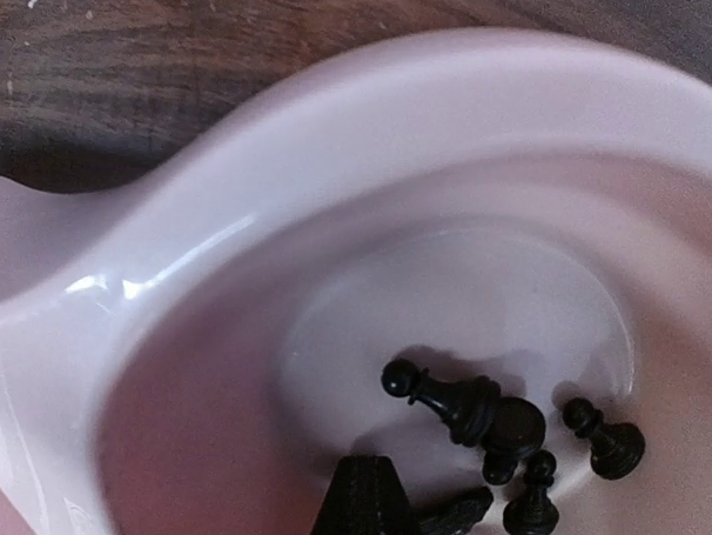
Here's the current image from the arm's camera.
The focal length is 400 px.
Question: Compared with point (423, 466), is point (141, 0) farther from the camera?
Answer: No

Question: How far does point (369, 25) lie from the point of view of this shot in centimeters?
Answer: Point (369, 25) has a depth from the camera of 6.7 centimetres.

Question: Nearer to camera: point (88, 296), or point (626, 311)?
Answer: Between point (88, 296) and point (626, 311), the lens is nearest to point (88, 296).

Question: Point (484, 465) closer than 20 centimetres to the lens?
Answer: Yes

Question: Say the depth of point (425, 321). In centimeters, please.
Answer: Point (425, 321) has a depth from the camera of 8.1 centimetres.

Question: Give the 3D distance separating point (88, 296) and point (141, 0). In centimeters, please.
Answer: Straight-line distance, point (88, 296) to point (141, 0): 7.3 centimetres.

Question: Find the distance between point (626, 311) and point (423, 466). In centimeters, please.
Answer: The distance from point (626, 311) to point (423, 466) is 6.2 centimetres.

